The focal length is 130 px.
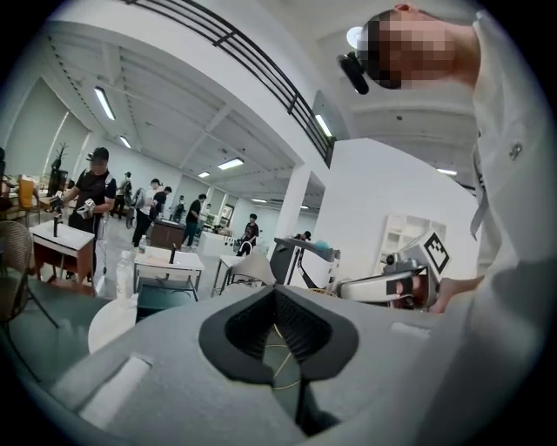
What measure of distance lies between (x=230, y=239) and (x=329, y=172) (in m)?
3.503

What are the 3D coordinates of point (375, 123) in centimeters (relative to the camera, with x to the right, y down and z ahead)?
(365.8, -355.0, 343.2)

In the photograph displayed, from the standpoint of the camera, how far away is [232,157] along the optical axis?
10.574ft

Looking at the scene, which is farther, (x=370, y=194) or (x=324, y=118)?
(x=324, y=118)

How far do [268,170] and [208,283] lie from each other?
309.5 cm

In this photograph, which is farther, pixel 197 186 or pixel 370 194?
pixel 197 186

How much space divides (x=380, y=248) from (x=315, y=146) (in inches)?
95.96

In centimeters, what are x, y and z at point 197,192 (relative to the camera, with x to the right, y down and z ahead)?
(-314.3, -110.8, 478.7)

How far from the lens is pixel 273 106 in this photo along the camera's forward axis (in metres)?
1.485

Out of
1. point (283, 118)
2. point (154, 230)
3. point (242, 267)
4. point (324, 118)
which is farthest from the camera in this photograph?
point (324, 118)

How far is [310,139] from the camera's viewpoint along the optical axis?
2.478 meters

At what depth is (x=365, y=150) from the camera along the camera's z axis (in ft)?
7.928

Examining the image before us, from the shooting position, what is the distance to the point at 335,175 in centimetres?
277.8

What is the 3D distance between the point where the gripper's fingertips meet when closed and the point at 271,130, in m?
1.961

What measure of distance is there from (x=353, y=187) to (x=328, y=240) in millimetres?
1227

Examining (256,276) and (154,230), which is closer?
(256,276)

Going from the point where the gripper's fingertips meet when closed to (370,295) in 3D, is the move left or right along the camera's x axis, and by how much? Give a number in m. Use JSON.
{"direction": "right", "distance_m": 0.111}

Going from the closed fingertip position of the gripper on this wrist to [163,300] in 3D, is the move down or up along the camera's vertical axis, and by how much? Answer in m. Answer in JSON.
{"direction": "down", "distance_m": 0.798}

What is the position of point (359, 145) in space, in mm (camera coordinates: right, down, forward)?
(1973, -1779, 2537)

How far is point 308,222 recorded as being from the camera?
5348 mm

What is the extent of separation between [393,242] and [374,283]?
227.7cm

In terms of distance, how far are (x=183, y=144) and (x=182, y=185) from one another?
2016mm

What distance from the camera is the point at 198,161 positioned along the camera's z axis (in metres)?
3.937

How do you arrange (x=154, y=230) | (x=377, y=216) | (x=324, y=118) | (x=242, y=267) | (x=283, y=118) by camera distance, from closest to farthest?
(x=242, y=267) → (x=283, y=118) → (x=377, y=216) → (x=154, y=230) → (x=324, y=118)

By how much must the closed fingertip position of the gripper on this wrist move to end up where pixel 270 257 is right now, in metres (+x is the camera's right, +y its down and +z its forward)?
(-0.090, 0.557, 2.004)

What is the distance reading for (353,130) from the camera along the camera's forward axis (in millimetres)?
3898

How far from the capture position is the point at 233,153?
303.6 cm
